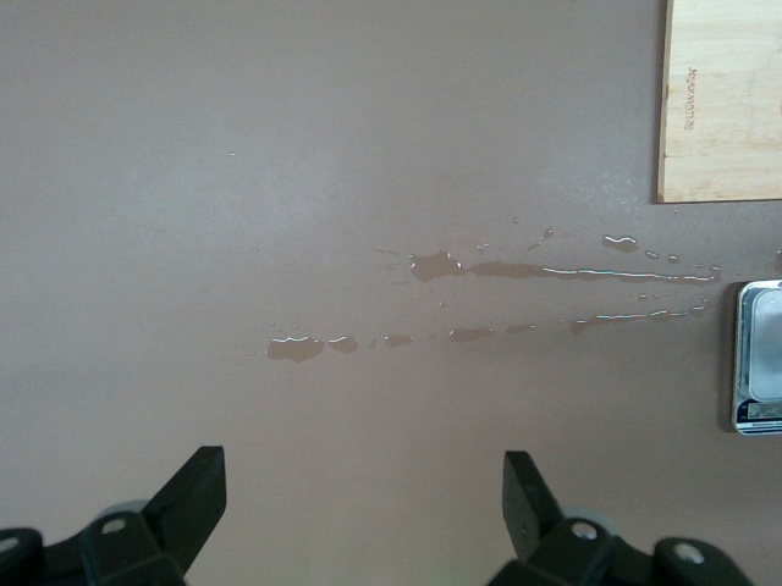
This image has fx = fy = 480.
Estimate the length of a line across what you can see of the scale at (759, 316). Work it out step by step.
True size ≈ 20.2 cm
Edges: (757, 282), (757, 434)
Size in pixels = 434 − 282 = 152 px
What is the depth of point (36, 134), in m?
0.581
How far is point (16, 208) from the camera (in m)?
0.596
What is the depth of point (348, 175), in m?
0.587
